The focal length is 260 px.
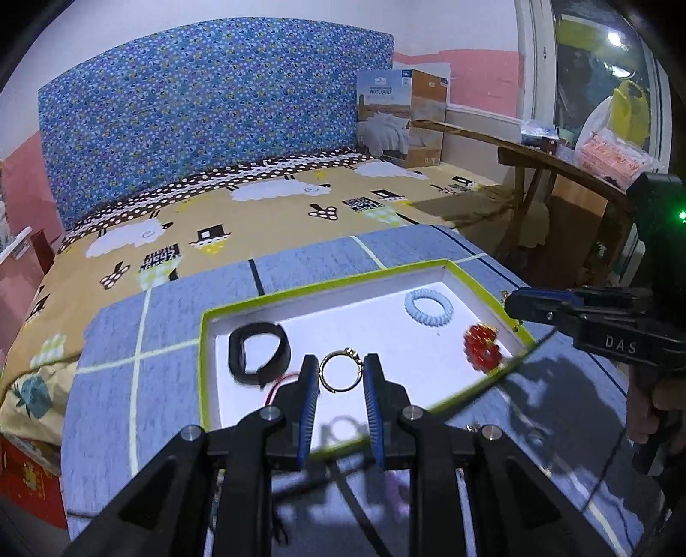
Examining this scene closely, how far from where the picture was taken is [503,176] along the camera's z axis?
101.4 cm

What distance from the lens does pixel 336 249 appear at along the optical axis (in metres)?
0.371

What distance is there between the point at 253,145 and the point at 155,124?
517 millimetres

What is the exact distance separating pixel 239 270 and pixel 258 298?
0.368 feet

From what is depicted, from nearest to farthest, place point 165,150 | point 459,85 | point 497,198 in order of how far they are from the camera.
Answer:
point 497,198 → point 165,150 → point 459,85

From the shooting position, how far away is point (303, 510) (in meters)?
0.126

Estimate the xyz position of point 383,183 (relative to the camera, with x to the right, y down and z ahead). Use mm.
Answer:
(165, -413, 913)

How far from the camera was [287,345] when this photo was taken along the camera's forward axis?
0.736 ft

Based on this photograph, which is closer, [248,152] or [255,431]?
[255,431]

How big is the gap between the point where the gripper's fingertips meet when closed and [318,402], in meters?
0.080

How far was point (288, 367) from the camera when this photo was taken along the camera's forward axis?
218mm

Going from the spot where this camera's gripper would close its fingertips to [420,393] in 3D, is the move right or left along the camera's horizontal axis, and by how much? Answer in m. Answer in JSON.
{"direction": "right", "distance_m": 0.067}

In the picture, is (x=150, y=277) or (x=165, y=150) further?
(x=165, y=150)

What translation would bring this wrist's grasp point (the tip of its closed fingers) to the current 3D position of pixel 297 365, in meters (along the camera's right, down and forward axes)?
(-0.036, 0.027, 0.089)

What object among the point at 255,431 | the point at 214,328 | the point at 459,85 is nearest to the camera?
the point at 255,431

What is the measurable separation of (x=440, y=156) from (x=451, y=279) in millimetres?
1267

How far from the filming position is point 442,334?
0.247 meters

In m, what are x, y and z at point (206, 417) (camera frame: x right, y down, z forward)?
(-0.091, 0.085, 0.151)

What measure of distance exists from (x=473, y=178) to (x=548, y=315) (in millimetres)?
1169

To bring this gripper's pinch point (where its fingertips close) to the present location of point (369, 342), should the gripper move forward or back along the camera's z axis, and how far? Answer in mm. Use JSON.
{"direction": "forward", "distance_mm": 110}

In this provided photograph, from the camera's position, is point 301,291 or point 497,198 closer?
point 301,291

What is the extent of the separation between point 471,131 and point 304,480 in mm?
591

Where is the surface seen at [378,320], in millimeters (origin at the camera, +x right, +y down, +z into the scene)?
(40, 27, 263)

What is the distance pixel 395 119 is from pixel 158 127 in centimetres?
111.7

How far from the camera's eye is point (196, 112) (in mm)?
854

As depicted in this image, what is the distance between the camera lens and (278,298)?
25.0cm

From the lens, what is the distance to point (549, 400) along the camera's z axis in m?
0.176
